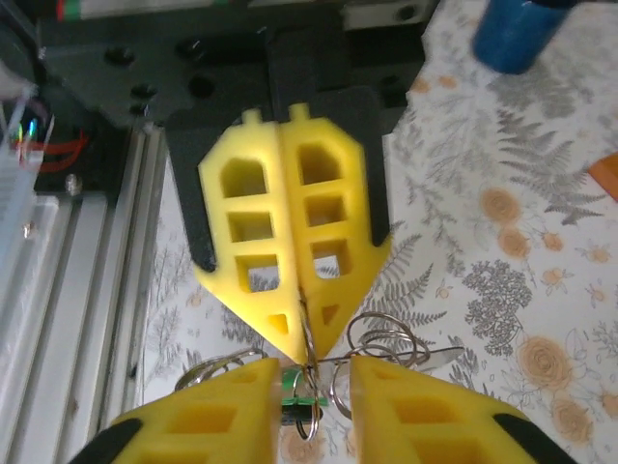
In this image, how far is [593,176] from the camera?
0.391 meters

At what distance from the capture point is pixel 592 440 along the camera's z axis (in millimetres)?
270

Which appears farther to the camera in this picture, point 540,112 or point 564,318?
point 540,112

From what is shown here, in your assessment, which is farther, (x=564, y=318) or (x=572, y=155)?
(x=572, y=155)

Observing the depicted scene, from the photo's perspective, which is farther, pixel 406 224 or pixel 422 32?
pixel 406 224

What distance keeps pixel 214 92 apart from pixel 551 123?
0.456 meters

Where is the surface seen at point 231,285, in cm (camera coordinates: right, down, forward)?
(-2.1, 1.4, 9.6)

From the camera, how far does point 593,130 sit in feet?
1.403

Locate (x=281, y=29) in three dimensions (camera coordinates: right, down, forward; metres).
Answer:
(-0.007, -0.049, 0.090)

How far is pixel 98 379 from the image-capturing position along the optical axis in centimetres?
26.6

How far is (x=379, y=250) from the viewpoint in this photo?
0.331 ft

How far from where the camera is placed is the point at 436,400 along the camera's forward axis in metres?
0.070

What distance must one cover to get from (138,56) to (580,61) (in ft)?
1.941

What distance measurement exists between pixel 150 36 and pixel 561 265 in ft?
1.221

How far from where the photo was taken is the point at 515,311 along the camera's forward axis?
1.028 ft

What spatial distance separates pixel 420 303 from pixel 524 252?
11.6 cm

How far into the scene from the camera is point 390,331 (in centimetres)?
29.3
